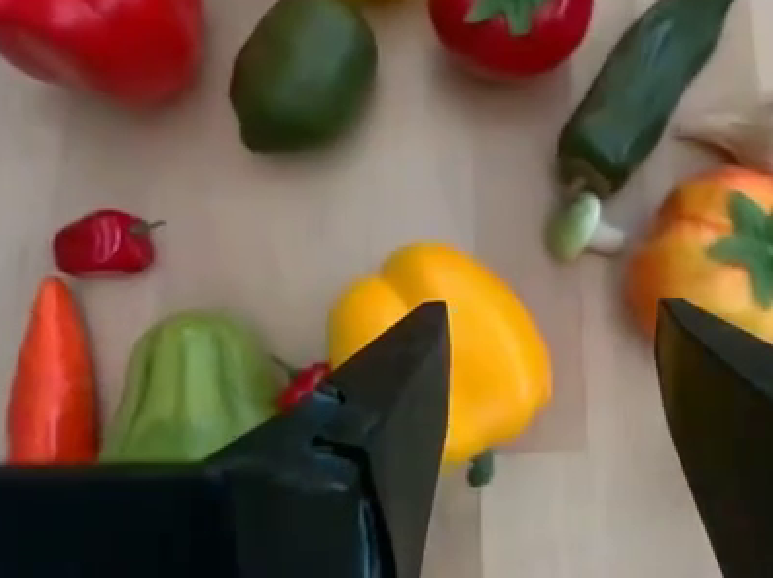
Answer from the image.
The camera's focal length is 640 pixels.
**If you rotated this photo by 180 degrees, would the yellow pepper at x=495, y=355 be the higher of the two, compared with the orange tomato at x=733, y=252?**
yes

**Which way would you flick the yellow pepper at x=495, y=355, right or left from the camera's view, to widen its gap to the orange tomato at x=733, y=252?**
left

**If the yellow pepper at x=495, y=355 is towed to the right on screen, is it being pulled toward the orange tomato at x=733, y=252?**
yes

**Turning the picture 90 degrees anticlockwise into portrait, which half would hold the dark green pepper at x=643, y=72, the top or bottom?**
top

